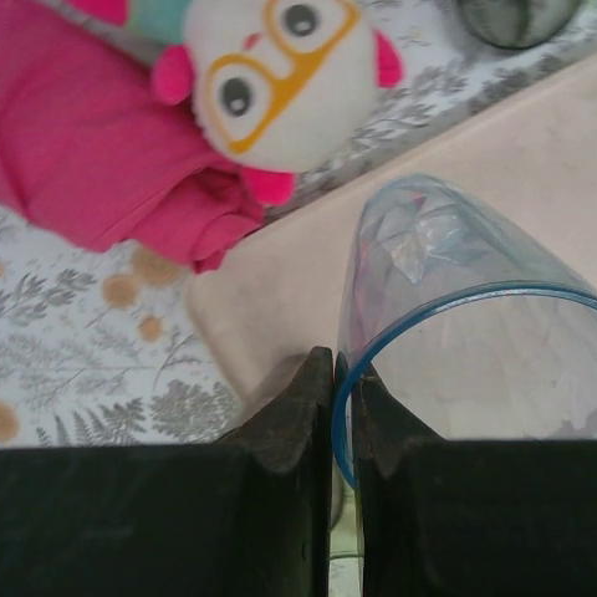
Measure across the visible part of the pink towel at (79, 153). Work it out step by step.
Real span ≈ 12.4 cm
Edges: (39, 226), (130, 61)
Apparent span = √((130 - 39)² + (226 - 61)²) = 188 px
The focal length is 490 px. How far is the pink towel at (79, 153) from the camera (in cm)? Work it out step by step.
Distance = focal length · real span / apparent span = 490 · 12.4 / 188 = 32.3 cm
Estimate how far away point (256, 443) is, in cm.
7.8
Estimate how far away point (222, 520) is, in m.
0.03
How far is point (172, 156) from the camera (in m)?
0.31
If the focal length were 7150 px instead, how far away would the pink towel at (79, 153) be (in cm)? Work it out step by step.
Distance = focal length · real span / apparent span = 7150 · 12.4 / 188 = 471.6 cm
